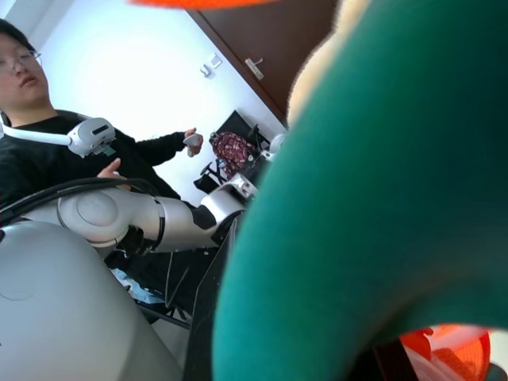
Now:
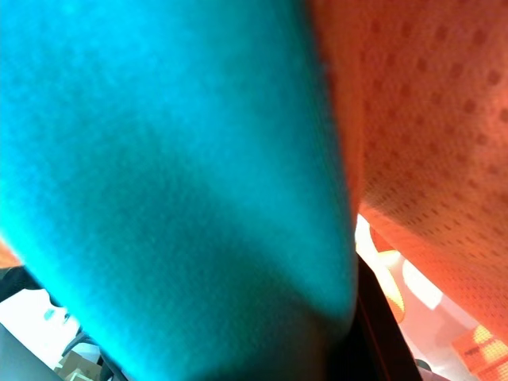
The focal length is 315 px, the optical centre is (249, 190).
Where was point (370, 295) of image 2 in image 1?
on the gripper
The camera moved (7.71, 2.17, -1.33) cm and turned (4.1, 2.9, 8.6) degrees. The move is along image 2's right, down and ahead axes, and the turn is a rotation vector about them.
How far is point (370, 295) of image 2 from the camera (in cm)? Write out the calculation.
Match in image 1: it moves with the camera, so can't triangulate
Depth by eye ≈ 6.5 cm
